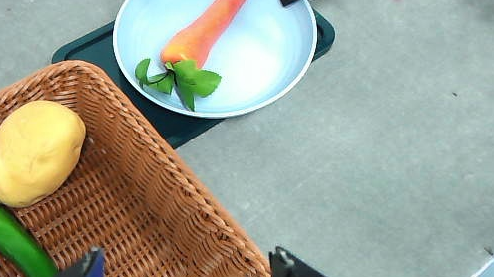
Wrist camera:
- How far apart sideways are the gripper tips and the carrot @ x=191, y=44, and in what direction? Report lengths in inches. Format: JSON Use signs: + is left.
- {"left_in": -0.1}
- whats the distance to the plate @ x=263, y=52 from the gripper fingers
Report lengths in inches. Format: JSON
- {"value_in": 15.2}
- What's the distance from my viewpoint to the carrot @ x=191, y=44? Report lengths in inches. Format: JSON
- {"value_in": 17.0}
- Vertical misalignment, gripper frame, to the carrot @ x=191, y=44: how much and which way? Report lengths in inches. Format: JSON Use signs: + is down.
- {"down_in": -1.4}
